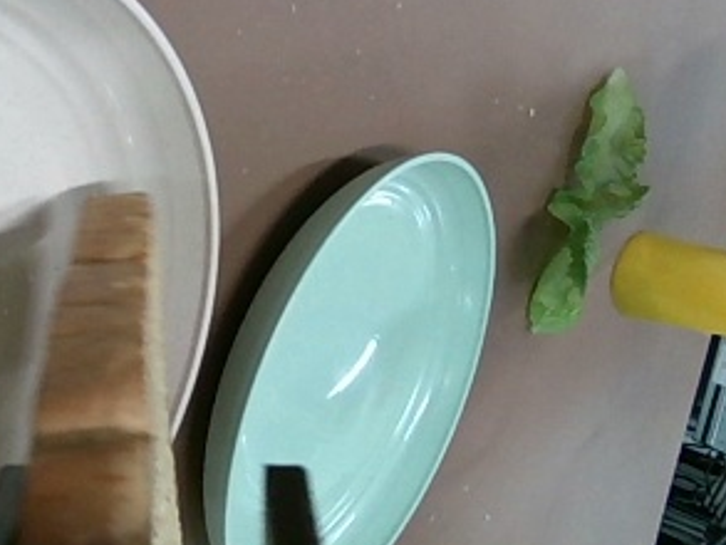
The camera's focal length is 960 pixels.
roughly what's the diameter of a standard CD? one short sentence A standard CD is 12 cm in diameter.
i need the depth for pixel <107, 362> 163 mm
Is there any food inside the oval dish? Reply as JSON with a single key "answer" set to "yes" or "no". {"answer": "no"}
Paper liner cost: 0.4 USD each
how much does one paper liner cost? One paper liner costs 0.4 USD.
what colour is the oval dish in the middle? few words Light mint green
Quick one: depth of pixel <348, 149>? 371 mm
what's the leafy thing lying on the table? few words A piece of lettuce
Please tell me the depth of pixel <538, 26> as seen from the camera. 498 mm
